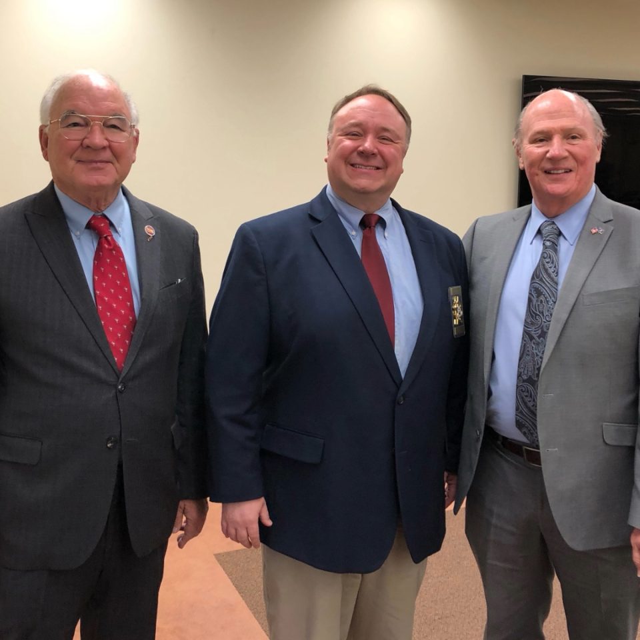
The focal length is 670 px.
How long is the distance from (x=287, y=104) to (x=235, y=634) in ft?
9.06

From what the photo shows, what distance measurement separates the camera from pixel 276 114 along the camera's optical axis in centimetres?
384

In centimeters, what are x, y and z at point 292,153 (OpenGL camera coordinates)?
(-16, 97, -391)

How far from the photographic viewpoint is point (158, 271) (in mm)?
1647

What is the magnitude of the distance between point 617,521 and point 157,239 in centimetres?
138

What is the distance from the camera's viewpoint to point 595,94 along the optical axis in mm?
4316

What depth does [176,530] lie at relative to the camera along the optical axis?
186cm

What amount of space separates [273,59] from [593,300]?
107 inches

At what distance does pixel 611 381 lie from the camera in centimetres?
169

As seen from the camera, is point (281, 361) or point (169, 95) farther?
point (169, 95)

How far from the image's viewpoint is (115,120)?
1.62m

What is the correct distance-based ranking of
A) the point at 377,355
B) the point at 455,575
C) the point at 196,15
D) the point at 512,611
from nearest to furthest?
the point at 377,355 < the point at 512,611 < the point at 455,575 < the point at 196,15

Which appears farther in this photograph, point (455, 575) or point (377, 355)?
point (455, 575)

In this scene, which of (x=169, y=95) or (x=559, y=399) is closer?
(x=559, y=399)

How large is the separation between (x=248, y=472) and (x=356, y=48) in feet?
10.0

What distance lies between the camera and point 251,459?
1.65 m

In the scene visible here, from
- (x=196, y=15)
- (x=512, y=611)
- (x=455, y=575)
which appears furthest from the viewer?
(x=196, y=15)

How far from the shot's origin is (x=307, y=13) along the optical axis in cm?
381

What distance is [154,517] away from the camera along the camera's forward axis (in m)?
1.63

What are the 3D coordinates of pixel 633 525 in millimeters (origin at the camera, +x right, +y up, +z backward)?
(759, -498, -1633)

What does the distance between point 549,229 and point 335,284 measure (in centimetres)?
64

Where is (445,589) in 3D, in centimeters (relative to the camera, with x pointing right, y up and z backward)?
(51, -111, -277)

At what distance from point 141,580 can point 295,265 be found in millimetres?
866
